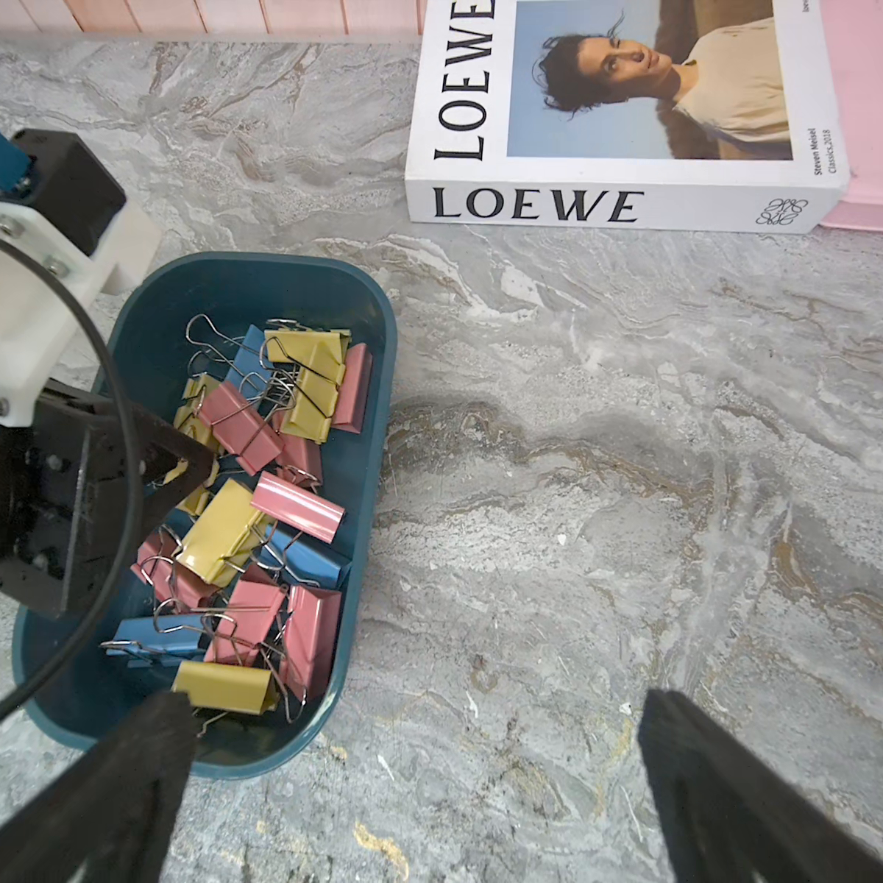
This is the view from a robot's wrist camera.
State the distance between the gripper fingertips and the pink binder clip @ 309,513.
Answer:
Around 190 millimeters, I'd say.
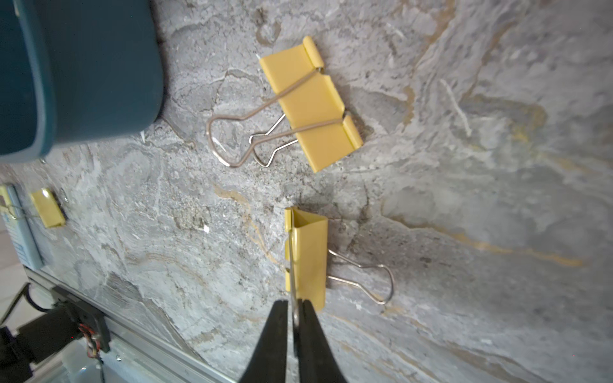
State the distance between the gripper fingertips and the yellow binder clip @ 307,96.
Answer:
Around 88 millimeters, I'd say.
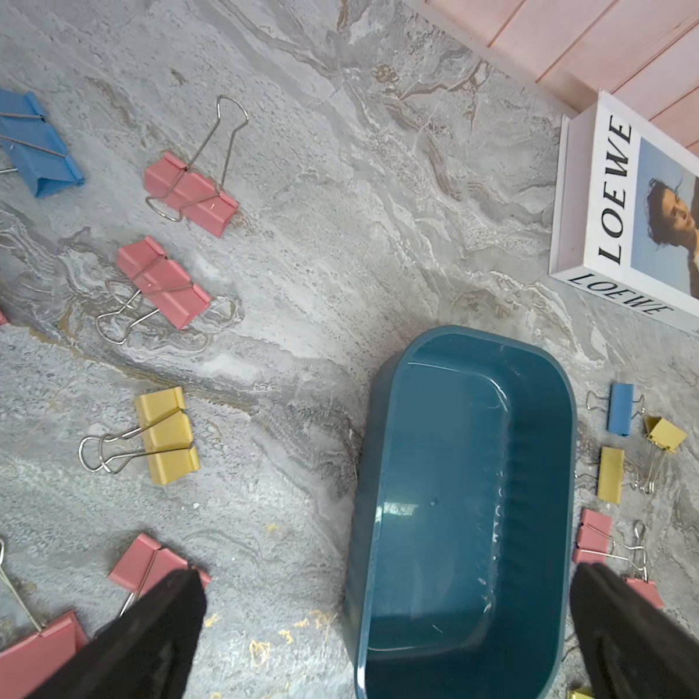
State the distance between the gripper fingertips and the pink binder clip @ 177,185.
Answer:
Around 244 millimeters, I'd say.
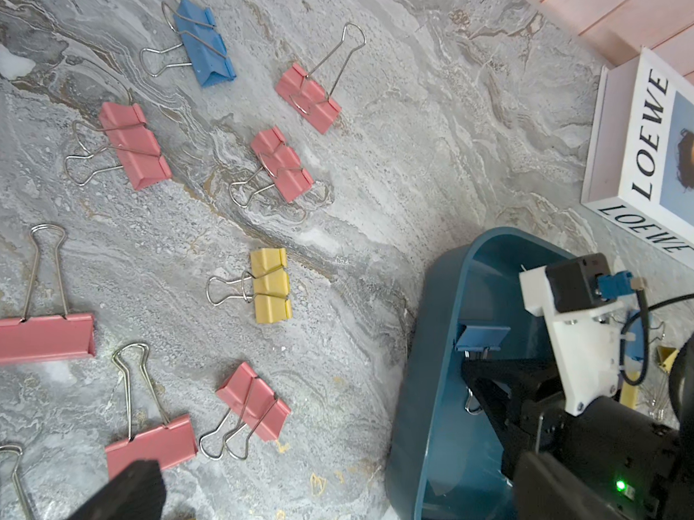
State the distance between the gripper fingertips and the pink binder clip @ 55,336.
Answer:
Around 213 millimeters, I'd say.
